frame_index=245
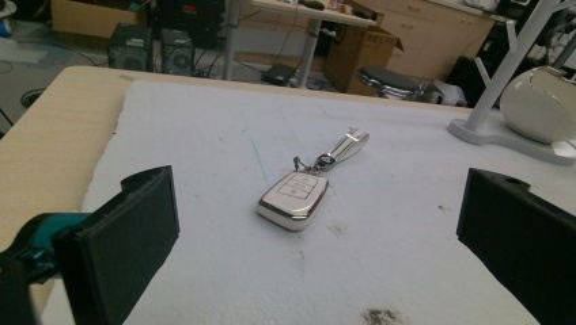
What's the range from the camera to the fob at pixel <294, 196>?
About 230 mm.

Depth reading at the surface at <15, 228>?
About 196 mm.

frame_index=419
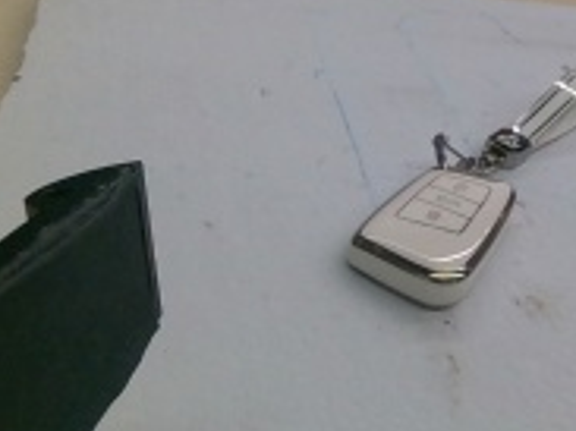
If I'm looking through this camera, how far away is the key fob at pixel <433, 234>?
About 222 mm.

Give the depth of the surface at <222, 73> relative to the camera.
About 315 mm.

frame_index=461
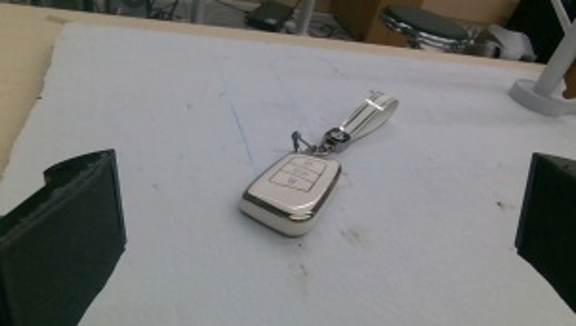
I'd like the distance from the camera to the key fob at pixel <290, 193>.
About 226 mm.

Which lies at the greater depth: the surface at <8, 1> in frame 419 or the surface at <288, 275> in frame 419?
The surface at <8, 1> in frame 419.

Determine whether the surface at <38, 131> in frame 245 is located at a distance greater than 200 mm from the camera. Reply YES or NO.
YES.

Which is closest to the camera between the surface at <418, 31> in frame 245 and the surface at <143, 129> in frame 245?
The surface at <143, 129> in frame 245.

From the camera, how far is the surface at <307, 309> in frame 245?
About 174 mm.

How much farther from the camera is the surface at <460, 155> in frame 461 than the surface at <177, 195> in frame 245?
110 mm.

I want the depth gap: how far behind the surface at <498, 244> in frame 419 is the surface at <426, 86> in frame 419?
About 84 mm.

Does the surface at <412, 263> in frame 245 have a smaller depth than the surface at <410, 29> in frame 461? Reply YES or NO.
YES.

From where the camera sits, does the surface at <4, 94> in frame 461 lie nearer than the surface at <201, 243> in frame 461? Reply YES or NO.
NO.

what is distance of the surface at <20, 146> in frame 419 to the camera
About 262 mm.

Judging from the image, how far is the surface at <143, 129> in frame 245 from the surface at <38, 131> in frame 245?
About 101 mm.

